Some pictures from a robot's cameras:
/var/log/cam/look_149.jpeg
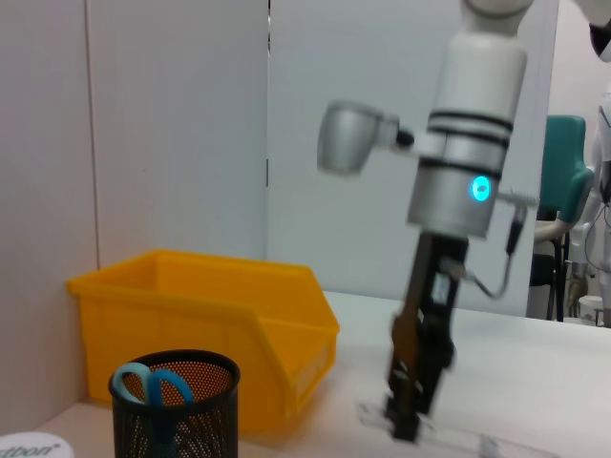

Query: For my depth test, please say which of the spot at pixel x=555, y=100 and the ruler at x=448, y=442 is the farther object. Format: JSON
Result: {"result": "spot at pixel x=555, y=100"}
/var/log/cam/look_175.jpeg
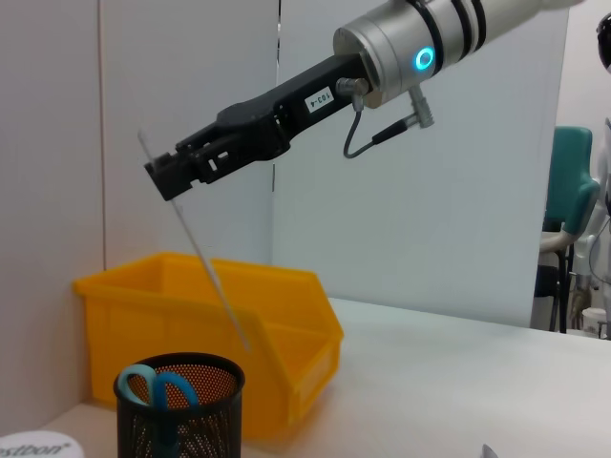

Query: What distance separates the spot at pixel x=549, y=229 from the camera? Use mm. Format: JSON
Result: {"result_mm": 1766}
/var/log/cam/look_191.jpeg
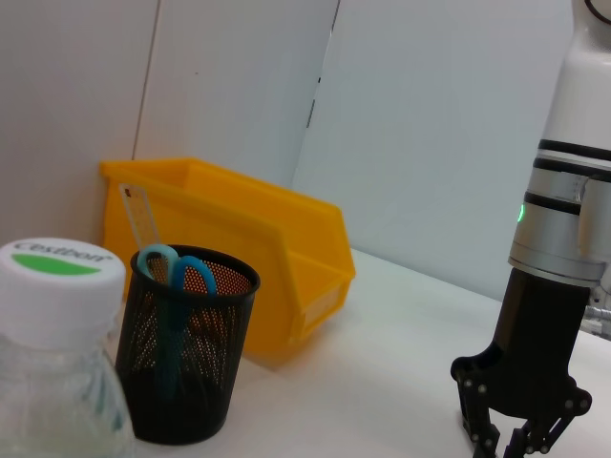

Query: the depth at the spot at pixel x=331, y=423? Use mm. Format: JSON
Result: {"result_mm": 432}
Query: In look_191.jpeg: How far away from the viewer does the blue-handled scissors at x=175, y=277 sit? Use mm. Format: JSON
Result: {"result_mm": 337}
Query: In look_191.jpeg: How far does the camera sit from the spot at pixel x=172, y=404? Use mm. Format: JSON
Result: {"result_mm": 357}
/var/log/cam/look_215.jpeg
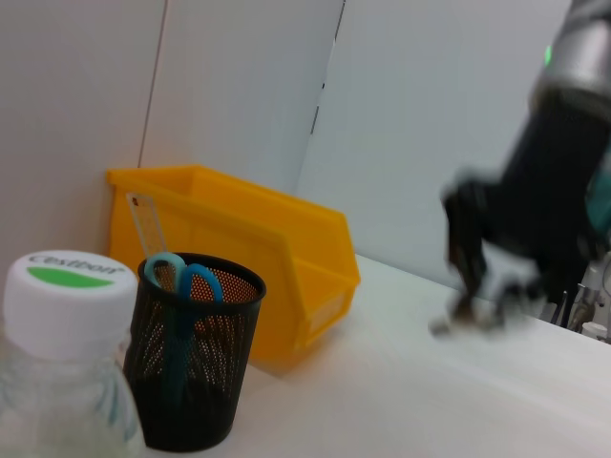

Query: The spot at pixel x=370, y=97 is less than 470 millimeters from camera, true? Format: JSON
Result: {"result": false}
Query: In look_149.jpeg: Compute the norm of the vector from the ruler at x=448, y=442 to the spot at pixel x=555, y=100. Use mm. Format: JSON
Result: {"result_mm": 2067}
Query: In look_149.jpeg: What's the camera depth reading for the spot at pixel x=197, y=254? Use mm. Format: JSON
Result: {"result_mm": 627}
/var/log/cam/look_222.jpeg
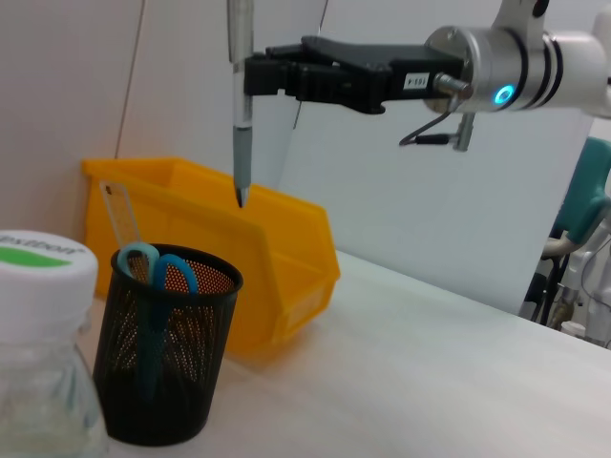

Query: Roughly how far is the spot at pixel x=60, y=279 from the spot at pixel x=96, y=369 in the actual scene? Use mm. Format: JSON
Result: {"result_mm": 245}
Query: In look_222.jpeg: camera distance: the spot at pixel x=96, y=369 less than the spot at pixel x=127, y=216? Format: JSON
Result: {"result": true}
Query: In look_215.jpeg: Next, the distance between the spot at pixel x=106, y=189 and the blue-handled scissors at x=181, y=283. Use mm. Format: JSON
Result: {"result_mm": 218}
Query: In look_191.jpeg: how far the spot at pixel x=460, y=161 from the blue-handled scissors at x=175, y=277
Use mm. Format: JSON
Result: {"result_mm": 597}
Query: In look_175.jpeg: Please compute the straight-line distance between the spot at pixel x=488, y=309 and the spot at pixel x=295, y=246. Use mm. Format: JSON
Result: {"result_mm": 309}
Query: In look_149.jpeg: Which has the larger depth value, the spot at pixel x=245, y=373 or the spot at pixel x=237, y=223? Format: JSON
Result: {"result": "spot at pixel x=237, y=223"}
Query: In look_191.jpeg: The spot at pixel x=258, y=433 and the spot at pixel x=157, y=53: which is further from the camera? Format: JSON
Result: {"result": "spot at pixel x=157, y=53"}
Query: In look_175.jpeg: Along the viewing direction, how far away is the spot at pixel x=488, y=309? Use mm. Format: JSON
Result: {"result_mm": 852}
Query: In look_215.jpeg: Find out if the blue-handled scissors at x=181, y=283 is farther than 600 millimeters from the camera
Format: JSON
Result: {"result": false}
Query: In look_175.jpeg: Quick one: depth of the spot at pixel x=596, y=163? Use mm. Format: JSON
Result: {"result_mm": 2065}
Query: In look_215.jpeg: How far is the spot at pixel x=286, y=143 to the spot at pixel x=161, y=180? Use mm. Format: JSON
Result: {"result_mm": 303}
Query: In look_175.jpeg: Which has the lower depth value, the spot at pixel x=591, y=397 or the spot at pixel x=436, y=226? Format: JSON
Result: {"result": "spot at pixel x=591, y=397"}
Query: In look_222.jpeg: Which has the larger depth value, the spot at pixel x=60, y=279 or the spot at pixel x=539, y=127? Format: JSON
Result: {"result": "spot at pixel x=539, y=127"}
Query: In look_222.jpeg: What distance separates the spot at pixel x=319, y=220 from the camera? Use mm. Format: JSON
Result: {"result_mm": 575}
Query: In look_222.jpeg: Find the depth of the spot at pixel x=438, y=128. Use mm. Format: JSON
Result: {"result_mm": 836}
